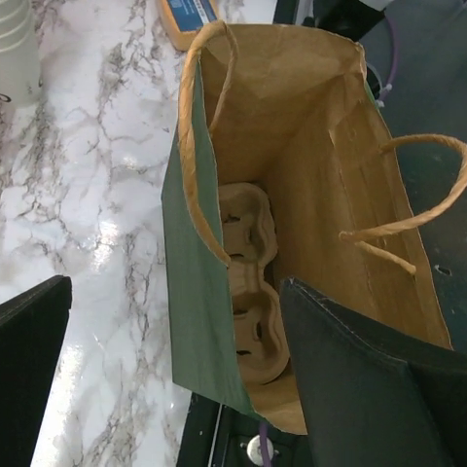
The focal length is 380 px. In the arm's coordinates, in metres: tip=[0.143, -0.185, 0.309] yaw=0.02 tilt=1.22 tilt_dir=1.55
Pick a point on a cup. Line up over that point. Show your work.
Cup: at (9, 70)
Going straight down, the gripper lands at: (154, 342)
Gap right in the image ≈ -0.170 m
Gap up in the image ≈ 0.280 m
Image right, in the arm's axes = (cos(yaw), sin(yaw)) = (cos(0.02), sin(0.02)) = (1.000, 0.020)
Image up, in the arm's axes = (-sin(yaw), cos(yaw)) = (-0.020, 1.000)
Move = gap right × image right + gap up × image up = -0.170 × (1.000, 0.020) + 0.280 × (-0.020, 1.000) = (-0.176, 0.277) m
New position = tip + move = (0.143, -0.185) + (-0.176, 0.277) = (-0.033, 0.092) m
Length of the move = √((-0.176)² + 0.277²) = 0.328 m
Lined up to begin with (within 0.02 m)? 0.328 ≥ 0.02, so no
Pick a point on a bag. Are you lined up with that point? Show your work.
Bag: at (297, 128)
Going straight down, the gripper lands at: (154, 342)
Gap right in the image ≈ 0.116 m
Gap up in the image ≈ 0.172 m
Image right, in the arm's axes = (cos(yaw), sin(yaw)) = (cos(0.02), sin(0.02)) = (1.000, 0.020)
Image up, in the arm's axes = (-sin(yaw), cos(yaw)) = (-0.020, 1.000)
Move = gap right × image right + gap up × image up = 0.116 × (1.000, 0.020) + 0.172 × (-0.020, 1.000) = (0.113, 0.174) m
New position = tip + move = (0.143, -0.185) + (0.113, 0.174) = (0.256, -0.011) m
Length of the move = √(0.113² + 0.174²) = 0.207 m
Lined up (within 0.02 m)? 0.207 ≥ 0.02, so no
